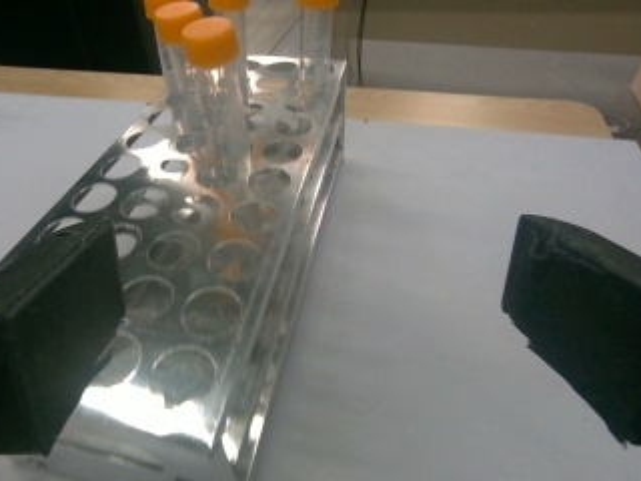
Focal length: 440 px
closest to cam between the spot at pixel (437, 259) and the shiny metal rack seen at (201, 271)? The shiny metal rack seen at (201, 271) is nearer the lens.
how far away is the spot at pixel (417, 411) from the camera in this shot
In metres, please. The depth is 0.191m.
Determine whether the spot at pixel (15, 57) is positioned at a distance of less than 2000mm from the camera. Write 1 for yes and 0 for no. 1
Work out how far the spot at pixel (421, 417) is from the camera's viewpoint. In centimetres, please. The spot at pixel (421, 417) sits about 18.9cm away.
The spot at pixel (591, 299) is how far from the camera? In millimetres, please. About 78mm from the camera.
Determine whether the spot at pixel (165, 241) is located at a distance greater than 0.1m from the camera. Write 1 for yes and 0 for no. 1
